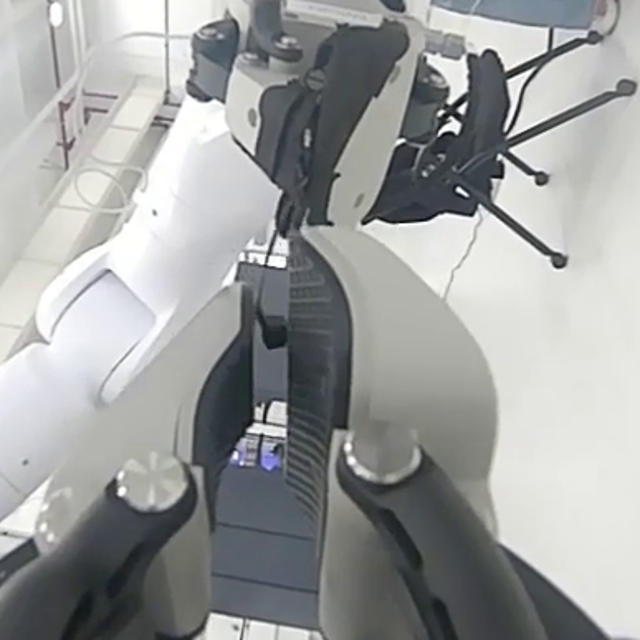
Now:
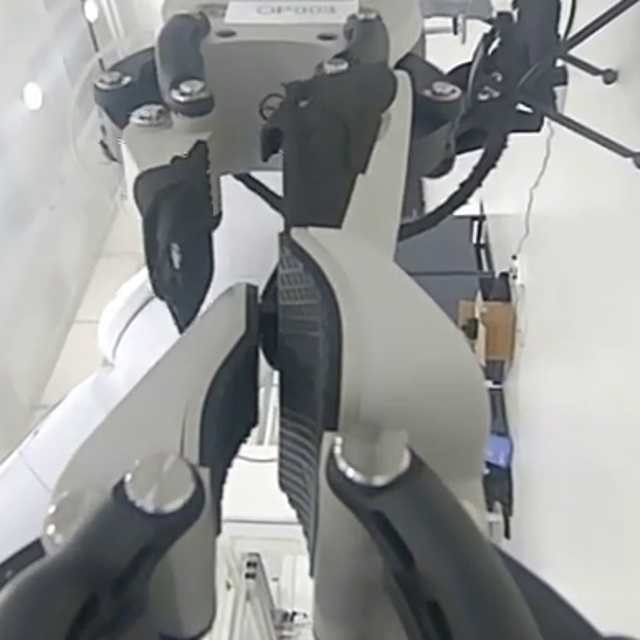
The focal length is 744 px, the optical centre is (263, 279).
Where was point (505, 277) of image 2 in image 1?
hidden
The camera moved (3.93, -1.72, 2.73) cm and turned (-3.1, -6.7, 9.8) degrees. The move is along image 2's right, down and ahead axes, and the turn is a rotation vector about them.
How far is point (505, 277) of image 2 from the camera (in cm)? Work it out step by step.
Match in image 1: hidden, so can't triangulate
Depth by eye ≈ 442.5 cm
